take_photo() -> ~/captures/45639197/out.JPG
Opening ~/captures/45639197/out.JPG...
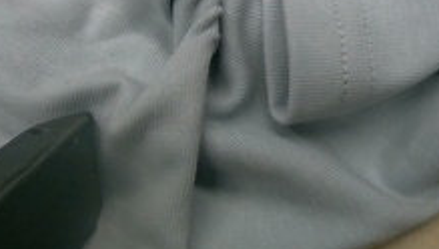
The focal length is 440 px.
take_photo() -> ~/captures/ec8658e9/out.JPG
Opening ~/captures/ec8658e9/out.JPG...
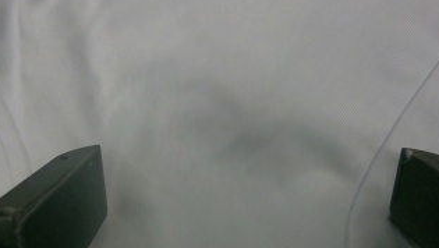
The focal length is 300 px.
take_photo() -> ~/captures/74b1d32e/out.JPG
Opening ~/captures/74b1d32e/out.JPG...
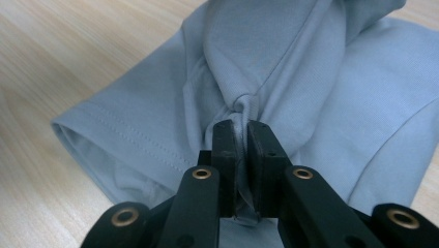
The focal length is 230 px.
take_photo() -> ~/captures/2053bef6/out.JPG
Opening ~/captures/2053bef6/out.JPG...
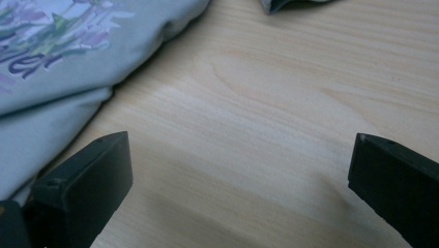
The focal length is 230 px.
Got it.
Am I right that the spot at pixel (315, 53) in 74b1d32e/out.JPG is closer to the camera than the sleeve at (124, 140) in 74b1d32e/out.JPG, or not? No
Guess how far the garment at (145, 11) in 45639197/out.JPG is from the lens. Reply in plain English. Looks like 9.8 cm.
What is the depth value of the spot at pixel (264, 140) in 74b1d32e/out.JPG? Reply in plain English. About 8.5 cm.
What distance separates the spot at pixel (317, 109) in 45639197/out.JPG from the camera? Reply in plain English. 8.3 cm, roughly.
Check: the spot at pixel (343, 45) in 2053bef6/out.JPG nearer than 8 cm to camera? No
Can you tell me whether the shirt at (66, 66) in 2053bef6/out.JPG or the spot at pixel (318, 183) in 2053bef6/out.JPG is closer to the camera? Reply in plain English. The spot at pixel (318, 183) in 2053bef6/out.JPG sits closer.
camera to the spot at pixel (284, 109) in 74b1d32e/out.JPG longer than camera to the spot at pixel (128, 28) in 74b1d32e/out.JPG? No
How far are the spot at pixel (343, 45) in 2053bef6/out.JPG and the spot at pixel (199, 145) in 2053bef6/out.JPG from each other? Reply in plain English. It's about 11.1 cm.
